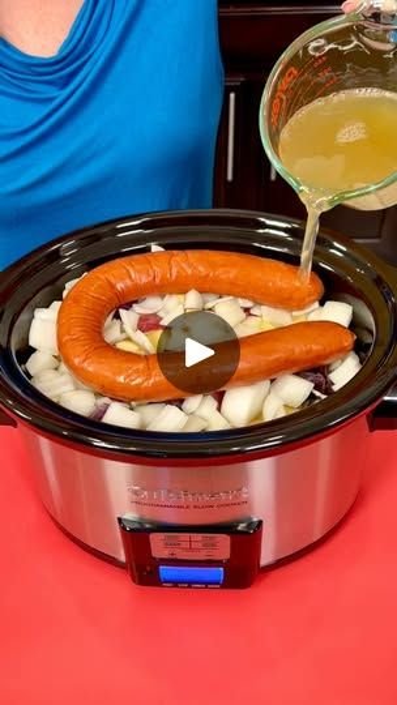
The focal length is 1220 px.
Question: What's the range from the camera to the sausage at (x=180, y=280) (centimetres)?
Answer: Depth: 129.8 centimetres.

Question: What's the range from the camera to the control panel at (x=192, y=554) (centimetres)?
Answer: Depth: 115.7 centimetres.

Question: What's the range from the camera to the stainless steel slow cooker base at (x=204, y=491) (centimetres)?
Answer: Depth: 110.1 centimetres.

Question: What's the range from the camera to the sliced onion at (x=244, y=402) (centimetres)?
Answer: Depth: 117.8 centimetres.

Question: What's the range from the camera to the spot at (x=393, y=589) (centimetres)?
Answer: Depth: 119.9 centimetres.

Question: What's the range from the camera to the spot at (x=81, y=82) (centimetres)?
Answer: Depth: 154.9 centimetres.

